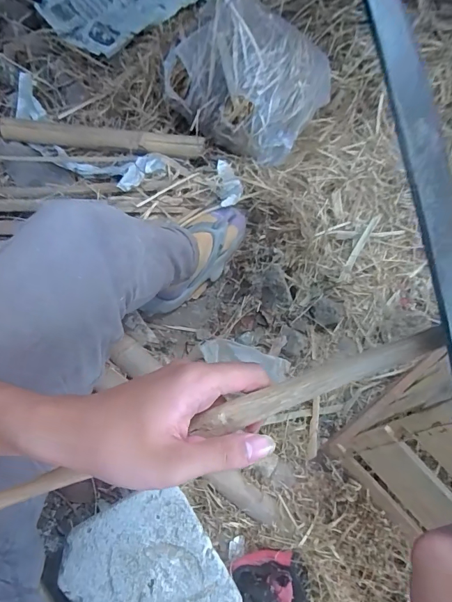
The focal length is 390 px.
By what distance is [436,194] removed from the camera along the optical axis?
0.699ft

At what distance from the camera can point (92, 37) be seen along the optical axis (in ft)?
3.69

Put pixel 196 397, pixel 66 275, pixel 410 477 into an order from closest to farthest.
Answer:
pixel 196 397, pixel 66 275, pixel 410 477

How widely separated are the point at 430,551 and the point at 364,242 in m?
0.74

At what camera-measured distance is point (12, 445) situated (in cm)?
20.9

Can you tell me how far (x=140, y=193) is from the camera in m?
0.82

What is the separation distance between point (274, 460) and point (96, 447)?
1.476 ft

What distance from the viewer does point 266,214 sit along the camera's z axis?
88.6 centimetres

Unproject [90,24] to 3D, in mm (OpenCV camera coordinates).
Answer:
(-368, -693, 1141)

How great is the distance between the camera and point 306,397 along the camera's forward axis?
0.23 meters

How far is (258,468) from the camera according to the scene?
57.0cm

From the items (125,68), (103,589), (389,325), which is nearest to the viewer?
(103,589)

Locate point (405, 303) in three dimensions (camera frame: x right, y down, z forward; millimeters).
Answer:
(347, 24, 851)

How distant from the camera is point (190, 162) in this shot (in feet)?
2.94

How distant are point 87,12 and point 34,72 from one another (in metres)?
0.24

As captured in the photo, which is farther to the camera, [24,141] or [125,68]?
[125,68]

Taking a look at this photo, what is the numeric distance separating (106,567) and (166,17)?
1288 mm

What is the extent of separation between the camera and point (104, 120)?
38.79 inches

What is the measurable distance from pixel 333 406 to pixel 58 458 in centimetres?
58.5

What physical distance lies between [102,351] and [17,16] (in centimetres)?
129.8

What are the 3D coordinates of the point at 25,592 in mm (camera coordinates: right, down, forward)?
(-206, 303, 325)

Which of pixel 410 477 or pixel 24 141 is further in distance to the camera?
pixel 24 141
